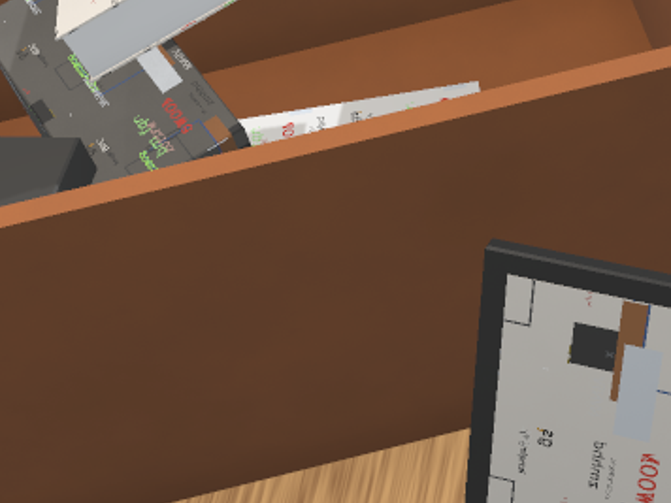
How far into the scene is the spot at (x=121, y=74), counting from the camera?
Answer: 62.9 cm
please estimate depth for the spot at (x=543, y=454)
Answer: 53.3 cm
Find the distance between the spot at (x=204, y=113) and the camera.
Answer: 60.9 cm
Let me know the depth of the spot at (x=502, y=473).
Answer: 54.4 cm
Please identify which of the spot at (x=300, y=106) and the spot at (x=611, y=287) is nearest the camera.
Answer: the spot at (x=611, y=287)
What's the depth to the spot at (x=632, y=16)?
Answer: 79.3 cm
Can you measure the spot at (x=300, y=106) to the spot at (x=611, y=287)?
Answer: 33.4 cm
